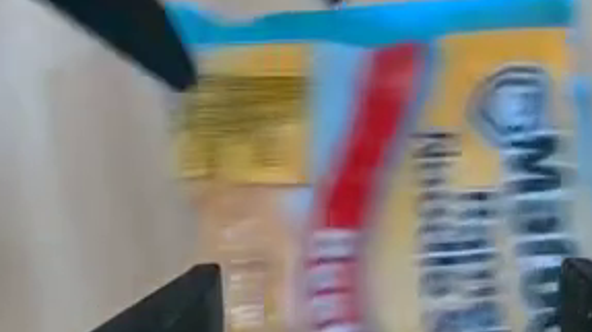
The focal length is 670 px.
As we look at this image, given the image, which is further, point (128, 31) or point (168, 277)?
point (168, 277)

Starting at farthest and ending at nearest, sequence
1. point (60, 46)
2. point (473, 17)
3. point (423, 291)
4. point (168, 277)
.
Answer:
1. point (60, 46)
2. point (168, 277)
3. point (473, 17)
4. point (423, 291)

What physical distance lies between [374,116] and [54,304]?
0.12 meters

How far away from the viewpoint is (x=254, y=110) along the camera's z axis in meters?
0.17

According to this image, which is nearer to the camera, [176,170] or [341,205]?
[341,205]

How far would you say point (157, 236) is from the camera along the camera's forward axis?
8.40 inches

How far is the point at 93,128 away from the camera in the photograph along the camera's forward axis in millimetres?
237

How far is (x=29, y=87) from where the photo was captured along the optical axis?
0.834 ft

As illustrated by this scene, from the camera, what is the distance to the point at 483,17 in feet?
0.55

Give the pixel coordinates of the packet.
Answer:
(392,267)

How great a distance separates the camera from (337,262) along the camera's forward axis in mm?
156

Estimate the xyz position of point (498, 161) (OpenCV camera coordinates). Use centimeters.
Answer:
(4.7, -0.1, 15.4)

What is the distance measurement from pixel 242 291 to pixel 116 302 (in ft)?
0.21

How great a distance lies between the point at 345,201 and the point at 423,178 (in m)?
0.02

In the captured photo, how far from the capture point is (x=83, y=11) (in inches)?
5.89

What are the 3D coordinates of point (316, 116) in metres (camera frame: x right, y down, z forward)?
(0.005, -0.012, 0.169)

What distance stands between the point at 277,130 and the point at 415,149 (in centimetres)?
3.6

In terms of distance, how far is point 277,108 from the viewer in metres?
0.17
